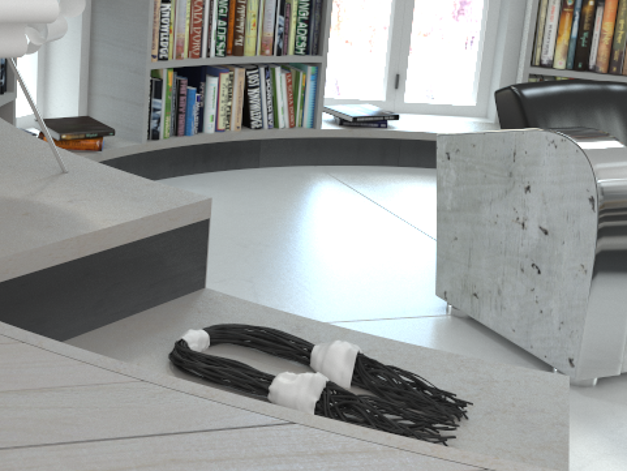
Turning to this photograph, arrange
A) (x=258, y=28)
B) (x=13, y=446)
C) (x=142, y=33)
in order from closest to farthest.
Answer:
(x=13, y=446), (x=142, y=33), (x=258, y=28)

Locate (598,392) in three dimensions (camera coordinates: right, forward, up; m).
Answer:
(0.75, 3.20, -0.41)

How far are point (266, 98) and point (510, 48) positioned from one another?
1304mm

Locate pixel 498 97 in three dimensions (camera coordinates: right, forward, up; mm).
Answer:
(565, 3629, 427)

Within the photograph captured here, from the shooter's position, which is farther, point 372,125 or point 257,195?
point 372,125

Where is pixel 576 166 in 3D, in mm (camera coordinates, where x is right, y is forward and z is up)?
(678, 3098, 182)

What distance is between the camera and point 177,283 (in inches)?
81.4

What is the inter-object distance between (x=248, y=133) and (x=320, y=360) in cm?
341

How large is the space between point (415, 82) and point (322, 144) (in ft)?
90.9

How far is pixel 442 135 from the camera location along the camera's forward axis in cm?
360

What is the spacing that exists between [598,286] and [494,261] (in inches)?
15.4

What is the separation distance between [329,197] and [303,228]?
1.63 feet

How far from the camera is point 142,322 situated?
1949 millimetres

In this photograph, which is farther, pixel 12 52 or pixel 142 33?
pixel 142 33

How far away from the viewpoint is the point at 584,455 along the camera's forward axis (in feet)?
9.29

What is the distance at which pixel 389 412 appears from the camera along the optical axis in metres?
1.69

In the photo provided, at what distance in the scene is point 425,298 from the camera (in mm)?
3775

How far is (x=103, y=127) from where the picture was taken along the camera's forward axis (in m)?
4.59

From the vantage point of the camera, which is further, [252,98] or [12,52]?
[252,98]

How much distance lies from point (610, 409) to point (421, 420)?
1573mm

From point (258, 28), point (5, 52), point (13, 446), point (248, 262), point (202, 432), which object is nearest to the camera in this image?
point (13, 446)

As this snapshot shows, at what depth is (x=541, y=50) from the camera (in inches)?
212

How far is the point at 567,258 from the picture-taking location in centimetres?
316
